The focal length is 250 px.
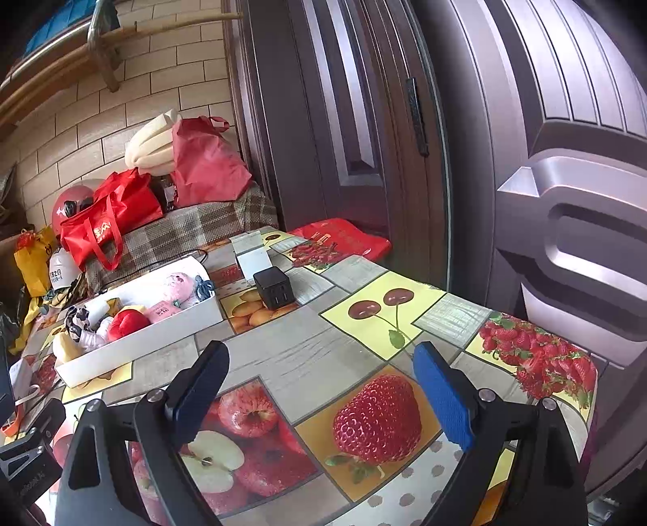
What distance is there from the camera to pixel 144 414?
54mm

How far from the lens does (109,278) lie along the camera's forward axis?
0.62 metres

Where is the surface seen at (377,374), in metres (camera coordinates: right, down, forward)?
(0.050, 0.089, 0.205)

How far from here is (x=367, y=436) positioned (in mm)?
152

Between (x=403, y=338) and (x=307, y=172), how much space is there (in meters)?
0.77

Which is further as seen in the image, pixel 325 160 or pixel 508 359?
pixel 325 160

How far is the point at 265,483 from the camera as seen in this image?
4.98 inches

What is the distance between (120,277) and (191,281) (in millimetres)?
509

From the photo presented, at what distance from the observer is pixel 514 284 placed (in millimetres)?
405

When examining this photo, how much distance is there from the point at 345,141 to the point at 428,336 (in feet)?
2.22

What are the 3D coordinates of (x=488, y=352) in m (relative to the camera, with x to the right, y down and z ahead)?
(0.153, 0.072, 0.182)

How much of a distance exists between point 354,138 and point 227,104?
728 millimetres

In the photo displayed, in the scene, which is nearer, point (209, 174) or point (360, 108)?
point (360, 108)

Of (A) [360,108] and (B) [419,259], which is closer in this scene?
(B) [419,259]

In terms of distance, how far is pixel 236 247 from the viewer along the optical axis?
425 millimetres

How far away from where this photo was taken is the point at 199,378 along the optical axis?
78 millimetres

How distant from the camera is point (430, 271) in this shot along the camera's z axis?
44.2 centimetres
